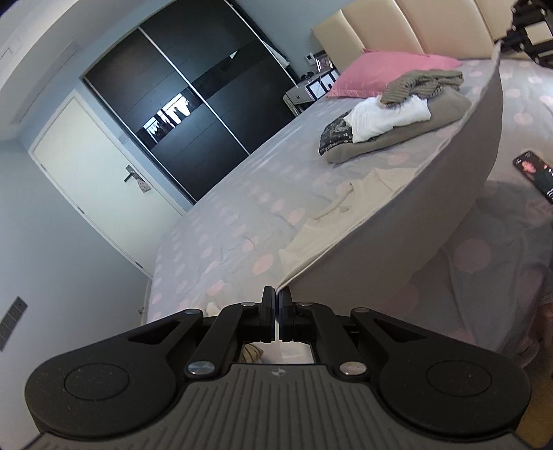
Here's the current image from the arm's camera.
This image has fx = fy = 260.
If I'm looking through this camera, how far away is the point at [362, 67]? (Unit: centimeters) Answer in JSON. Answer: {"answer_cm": 117.3}
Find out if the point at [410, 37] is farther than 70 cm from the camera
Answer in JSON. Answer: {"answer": true}
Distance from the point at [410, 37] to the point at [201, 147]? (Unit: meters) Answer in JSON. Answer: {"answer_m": 2.179}
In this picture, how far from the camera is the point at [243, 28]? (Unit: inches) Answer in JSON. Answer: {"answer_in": 85.0}
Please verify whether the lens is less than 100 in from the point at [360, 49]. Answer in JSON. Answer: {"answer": true}
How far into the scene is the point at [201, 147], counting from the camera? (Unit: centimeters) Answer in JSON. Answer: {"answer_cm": 251.5}
